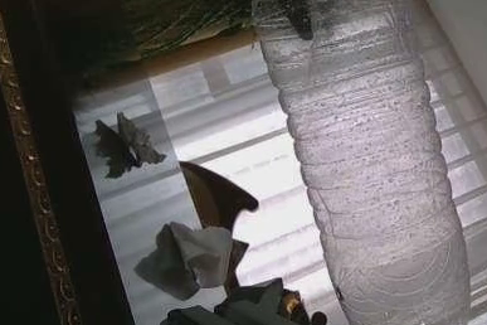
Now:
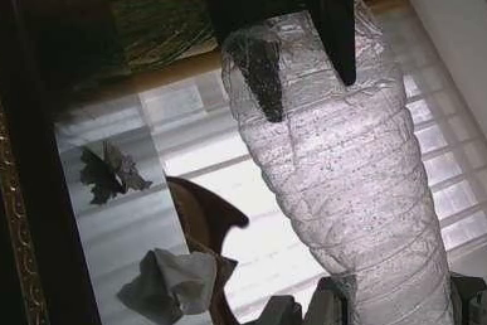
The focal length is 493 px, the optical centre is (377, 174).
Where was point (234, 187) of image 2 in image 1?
[243, 171]
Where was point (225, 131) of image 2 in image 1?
[232, 116]
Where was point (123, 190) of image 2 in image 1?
[138, 164]
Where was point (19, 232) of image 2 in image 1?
[39, 200]
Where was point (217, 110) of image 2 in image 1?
[223, 94]
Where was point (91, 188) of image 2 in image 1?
[106, 161]
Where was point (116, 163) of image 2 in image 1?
[130, 136]
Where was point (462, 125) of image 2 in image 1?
[470, 106]
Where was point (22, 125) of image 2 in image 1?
[37, 96]
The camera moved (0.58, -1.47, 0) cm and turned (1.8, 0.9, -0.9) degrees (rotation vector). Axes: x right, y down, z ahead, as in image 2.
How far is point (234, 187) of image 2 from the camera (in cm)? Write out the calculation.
Same point in image 1: (243, 171)
Lens distortion: small
With the camera's turn undone = (243, 171) rotated by (-1.8, -0.9, 0.9) degrees = (235, 184)
Parallax in y = 184 - 187 = -3 px, too small to triangulate
Depth ~ 266.9 cm
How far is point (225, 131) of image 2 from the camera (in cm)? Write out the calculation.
Same point in image 1: (232, 116)
Lens distortion: small
With the camera's turn undone = (232, 116) rotated by (-1.8, -0.9, 0.9) degrees = (225, 129)
Parallax in y = 129 - 131 = -2 px, too small to triangulate
Depth ~ 277.4 cm
